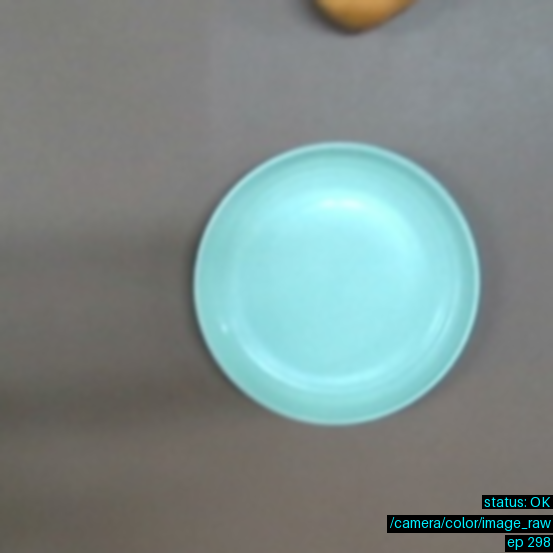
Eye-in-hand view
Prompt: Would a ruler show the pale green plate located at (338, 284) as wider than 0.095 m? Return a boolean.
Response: True

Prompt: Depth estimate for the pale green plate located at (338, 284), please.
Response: 0.552 m.

